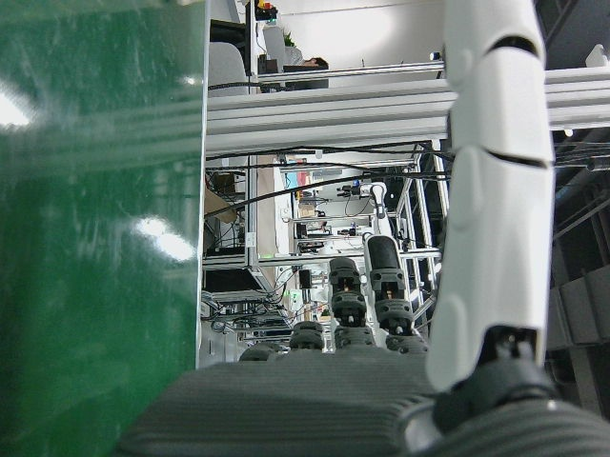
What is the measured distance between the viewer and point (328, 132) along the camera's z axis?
496 mm

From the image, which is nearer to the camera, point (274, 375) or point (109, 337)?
point (274, 375)

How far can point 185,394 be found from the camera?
0.293 ft

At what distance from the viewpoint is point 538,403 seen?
65 millimetres

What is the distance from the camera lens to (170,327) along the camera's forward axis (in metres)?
0.246

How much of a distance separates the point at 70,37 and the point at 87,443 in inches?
5.47

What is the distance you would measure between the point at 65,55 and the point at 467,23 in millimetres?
131

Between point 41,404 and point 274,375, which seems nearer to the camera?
point 274,375

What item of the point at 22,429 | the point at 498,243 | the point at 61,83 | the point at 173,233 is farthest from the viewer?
the point at 173,233

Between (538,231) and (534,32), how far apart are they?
36mm

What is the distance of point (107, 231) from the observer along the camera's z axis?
17.3 cm

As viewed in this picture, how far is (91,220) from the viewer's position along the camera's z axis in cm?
16.0

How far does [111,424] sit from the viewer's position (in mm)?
167

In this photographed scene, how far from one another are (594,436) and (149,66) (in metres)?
0.249

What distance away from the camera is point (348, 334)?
200mm

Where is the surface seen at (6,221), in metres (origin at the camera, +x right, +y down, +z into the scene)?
(-0.078, -0.003, 0.115)

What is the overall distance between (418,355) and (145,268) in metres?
0.155

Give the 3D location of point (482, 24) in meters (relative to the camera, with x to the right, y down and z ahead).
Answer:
(0.031, -0.037, 0.078)

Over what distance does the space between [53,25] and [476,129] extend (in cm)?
13.8

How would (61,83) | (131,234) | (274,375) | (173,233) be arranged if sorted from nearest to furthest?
(274,375)
(61,83)
(131,234)
(173,233)

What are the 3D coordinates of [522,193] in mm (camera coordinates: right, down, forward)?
(34, -6, 70)

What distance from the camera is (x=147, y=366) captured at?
0.211m
